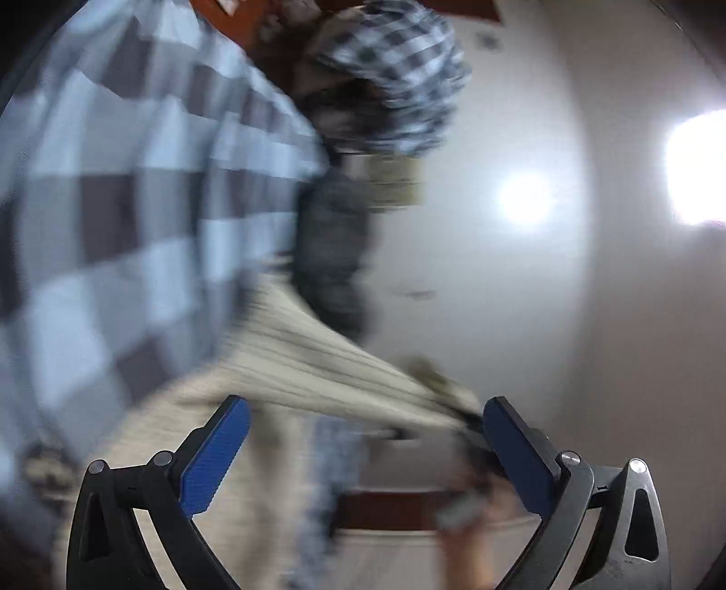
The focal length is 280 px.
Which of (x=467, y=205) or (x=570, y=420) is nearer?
(x=467, y=205)

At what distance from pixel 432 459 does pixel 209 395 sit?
109.65 inches

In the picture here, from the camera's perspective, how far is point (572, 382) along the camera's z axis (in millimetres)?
2348

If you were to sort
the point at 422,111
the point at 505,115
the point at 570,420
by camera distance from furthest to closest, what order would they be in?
1. the point at 570,420
2. the point at 505,115
3. the point at 422,111

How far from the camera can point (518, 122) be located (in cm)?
169.9

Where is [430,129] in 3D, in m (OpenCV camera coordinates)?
(0.342, -1.027, 1.276)

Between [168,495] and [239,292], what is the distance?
36.3 cm

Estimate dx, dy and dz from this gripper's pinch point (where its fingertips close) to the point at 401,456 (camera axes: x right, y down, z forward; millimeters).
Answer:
(331, 1399, 2428)

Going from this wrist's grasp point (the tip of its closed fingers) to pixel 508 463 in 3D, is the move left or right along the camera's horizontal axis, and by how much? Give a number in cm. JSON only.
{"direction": "right", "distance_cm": 5.2}

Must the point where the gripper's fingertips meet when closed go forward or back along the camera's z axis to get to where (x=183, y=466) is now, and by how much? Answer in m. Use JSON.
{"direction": "back", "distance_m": 0.072}

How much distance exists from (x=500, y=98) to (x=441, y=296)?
73.83 inches

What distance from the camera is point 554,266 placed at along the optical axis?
2.058m

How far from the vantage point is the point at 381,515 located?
191.1 cm

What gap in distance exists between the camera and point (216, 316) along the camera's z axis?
31.4 cm

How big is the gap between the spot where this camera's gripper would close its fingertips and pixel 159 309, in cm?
22.2

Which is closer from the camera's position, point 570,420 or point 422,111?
point 422,111

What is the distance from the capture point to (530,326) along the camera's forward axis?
7.406ft

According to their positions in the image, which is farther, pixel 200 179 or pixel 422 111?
pixel 422 111

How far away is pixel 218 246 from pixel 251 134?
199 millimetres

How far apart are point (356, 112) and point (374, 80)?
0.346 meters

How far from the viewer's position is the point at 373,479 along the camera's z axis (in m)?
2.708

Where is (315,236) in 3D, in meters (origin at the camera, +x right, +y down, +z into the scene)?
(-0.122, -0.178, 0.613)

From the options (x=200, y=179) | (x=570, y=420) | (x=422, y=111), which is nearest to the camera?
(x=200, y=179)

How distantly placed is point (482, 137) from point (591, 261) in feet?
4.903

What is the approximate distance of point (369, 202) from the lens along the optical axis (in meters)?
0.725

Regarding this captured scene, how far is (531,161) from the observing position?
1.802 metres

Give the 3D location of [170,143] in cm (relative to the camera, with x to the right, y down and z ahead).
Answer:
(-19.4, -16.7, 18.3)
